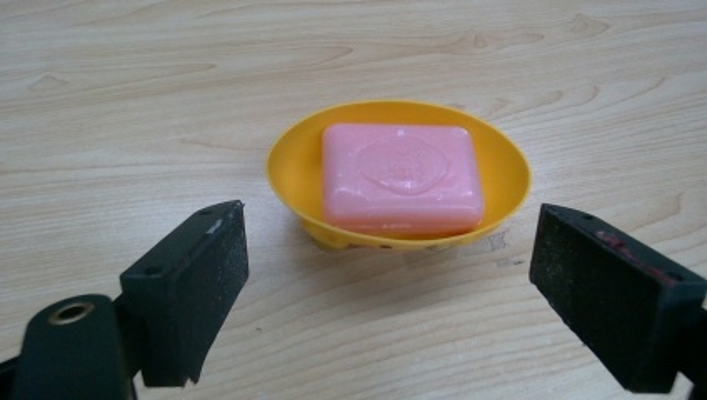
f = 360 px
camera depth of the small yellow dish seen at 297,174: 182 mm
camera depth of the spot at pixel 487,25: 299 mm
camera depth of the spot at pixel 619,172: 255 mm
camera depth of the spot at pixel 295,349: 187 mm
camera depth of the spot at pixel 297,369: 183 mm
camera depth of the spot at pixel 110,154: 216 mm
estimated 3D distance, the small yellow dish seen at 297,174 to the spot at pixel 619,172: 228 mm
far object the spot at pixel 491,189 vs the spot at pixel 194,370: the spot at pixel 491,189
